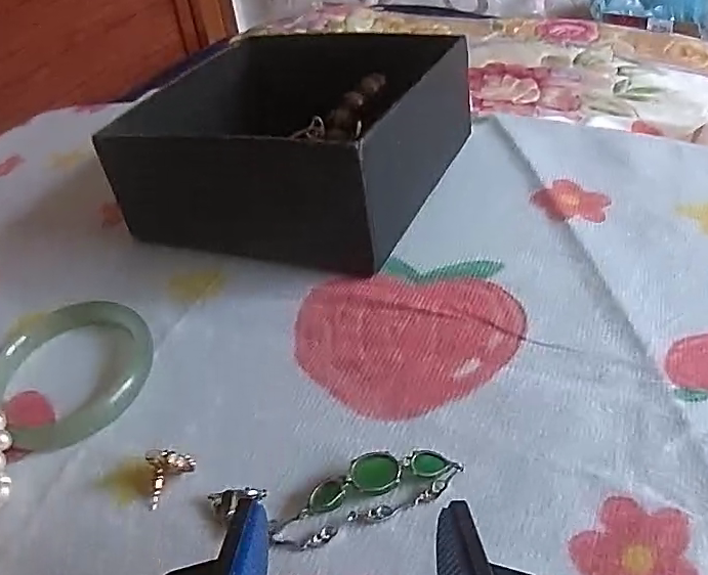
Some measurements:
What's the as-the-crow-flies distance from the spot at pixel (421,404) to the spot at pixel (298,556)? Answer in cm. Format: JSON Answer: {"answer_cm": 6.0}
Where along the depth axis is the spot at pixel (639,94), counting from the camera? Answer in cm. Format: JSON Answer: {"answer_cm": 100.0}
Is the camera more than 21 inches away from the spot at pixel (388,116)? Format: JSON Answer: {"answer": false}
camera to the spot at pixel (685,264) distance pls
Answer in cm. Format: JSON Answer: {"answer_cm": 22.2}
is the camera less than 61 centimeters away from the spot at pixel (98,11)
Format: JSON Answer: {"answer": false}
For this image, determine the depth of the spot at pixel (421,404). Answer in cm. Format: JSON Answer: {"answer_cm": 18.7}
